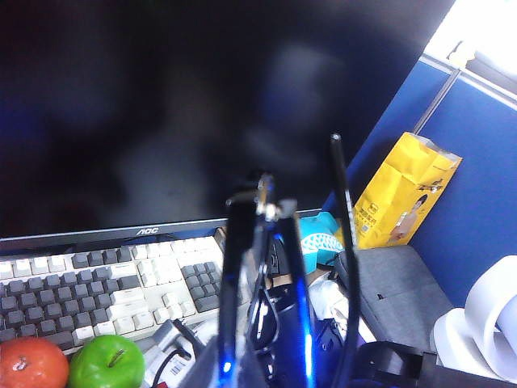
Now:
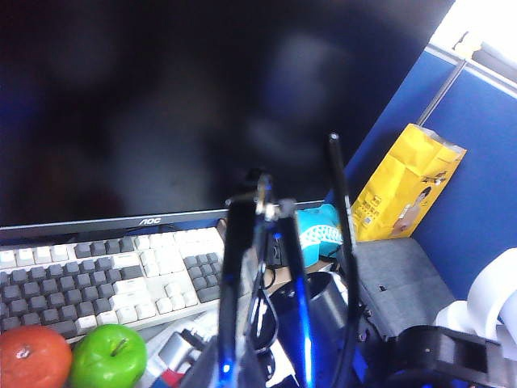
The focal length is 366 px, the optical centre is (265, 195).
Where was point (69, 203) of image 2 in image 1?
[66, 213]
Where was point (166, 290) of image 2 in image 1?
[164, 300]
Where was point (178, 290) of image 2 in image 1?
[175, 300]
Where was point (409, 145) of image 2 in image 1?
[405, 153]
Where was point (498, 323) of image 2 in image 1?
[495, 330]
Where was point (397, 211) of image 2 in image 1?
[394, 218]
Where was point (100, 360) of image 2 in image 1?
[97, 371]
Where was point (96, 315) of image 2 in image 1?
[93, 326]
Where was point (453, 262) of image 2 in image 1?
[451, 269]
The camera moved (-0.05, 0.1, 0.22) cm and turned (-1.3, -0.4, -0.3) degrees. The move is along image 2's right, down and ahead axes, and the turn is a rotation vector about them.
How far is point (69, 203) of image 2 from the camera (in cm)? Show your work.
Same point in image 1: (66, 213)
Lens distortion: small
Without the rotation = (66, 213) rotated by (1.3, 0.4, 0.3) degrees = (69, 204)
Disparity in y = 204 - 203 = 1 px, too small to triangulate
Estimated depth ~ 34.3 cm
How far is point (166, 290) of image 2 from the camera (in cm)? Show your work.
Same point in image 1: (164, 300)
Lens distortion: small
Without the rotation = (164, 300) rotated by (1.3, 0.4, 0.3) degrees = (167, 290)
Disparity in x = 167 - 166 = 1 px, too small to triangulate
Estimated depth ~ 51.6 cm
